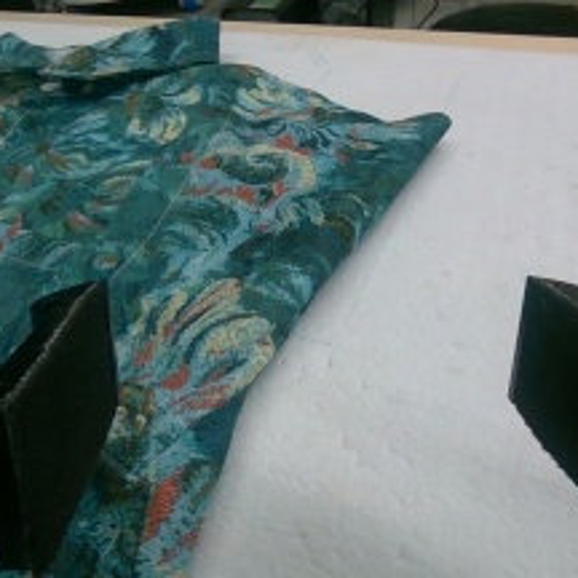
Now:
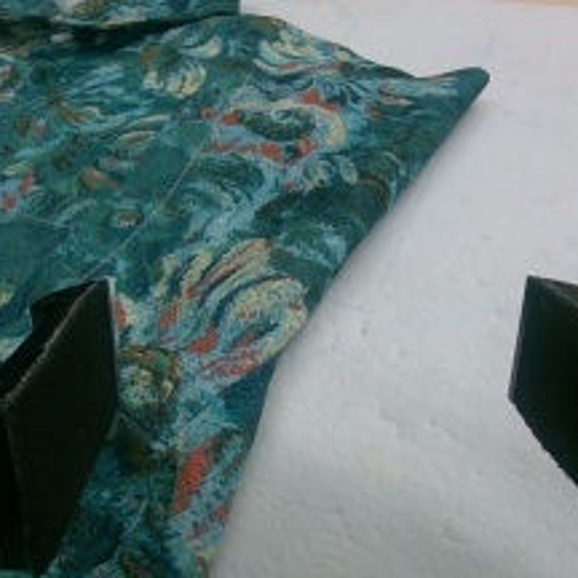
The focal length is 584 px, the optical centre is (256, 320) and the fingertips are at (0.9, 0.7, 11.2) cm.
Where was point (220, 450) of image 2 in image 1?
[189, 480]
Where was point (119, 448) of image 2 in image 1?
[96, 479]
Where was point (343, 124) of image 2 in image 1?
[314, 167]
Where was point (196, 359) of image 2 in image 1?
[169, 395]
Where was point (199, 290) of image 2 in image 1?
[173, 328]
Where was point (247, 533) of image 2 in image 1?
[214, 559]
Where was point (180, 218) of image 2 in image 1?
[159, 259]
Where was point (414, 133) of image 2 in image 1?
[378, 176]
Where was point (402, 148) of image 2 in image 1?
[367, 191]
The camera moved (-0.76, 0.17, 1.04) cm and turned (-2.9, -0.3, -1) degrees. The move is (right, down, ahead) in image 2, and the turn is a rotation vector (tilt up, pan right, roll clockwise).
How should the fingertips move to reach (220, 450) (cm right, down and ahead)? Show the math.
Same point in image 1: (189, 480)
Lens distortion: small
Corrected for the turn = (189, 480) rotated by (2.9, 0.3, 1) degrees = (190, 447)
Parallax in x = 190 - 220 = -30 px
Pixels from centre = 190 - 256 = -66 px
Depth = (focal length * move right - pixels from centre * move ahead) / parallax = (584 * (-0.76) - (-66) * 1.04) / (-30) = (-443.84 - (-68.64)) / (-30) = -375.2 / (-30) = 12.5 cm
Right of the camera = (x - centre x) * depth / focal length = (220 - 256) * 12.5 / 584 = -0.8 cm
Down from the camera = (y - centre y) * depth / focal length = (450 - 320) * 12.5 / 584 = 2.8 cm
Offset = (right, down, depth) - fingertips = (-0.8, 2.8, 12.5) - (0.9, 0.7, 11.2) = (-1.7, 2.1, 1.3) cm
Would closing now pinch that exact spot? no
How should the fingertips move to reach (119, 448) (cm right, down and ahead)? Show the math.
Same point in image 1: (96, 479)
Lens distortion: small
Corrected for the turn = (96, 479) rotated by (2.9, 0.3, 1) degrees = (99, 445)
Parallax in x = 99 - 119 = -20 px
Pixels from centre = 99 - 256 = -157 px
Depth = (focal length * move right - pixels from centre * move ahead) / parallax = (584 * (-0.76) - (-157) * 1.04) / (-20) = (-443.84 - (-163.28)) / (-20) = -280.56 / (-20) = 14.0 cm
Right of the camera = (x - centre x) * depth / focal length = (119 - 256) * 14.0 / 584 = -3.3 cm
Down from the camera = (y - centre y) * depth / focal length = (448 - 320) * 14.0 / 584 = 3.1 cm
Offset = (right, down, depth) - fingertips = (-3.3, 3.1, 14.0) - (0.9, 0.7, 11.2) = (-4.2, 2.4, 2.8) cm
Would closing now pinch that exact spot? no
